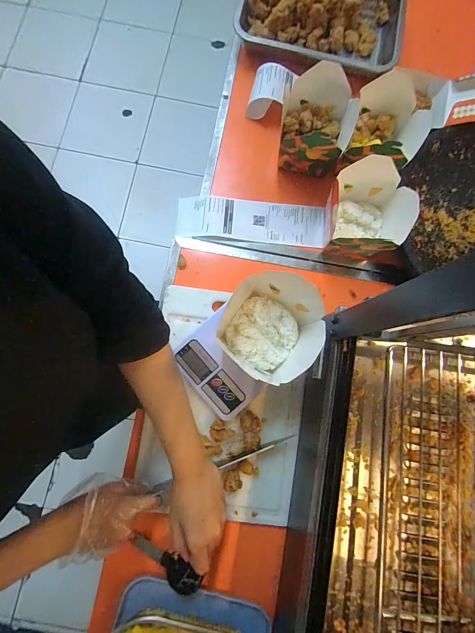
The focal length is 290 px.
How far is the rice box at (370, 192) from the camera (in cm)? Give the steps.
Opposite edges: (371, 155), (371, 256)
Actual size ≈ 16.5 cm
Size in pixels = 256 - 155 = 101 px
Depth = focal length · actual size / size in pixels = 290 · 16.5 / 101 = 47.4 cm
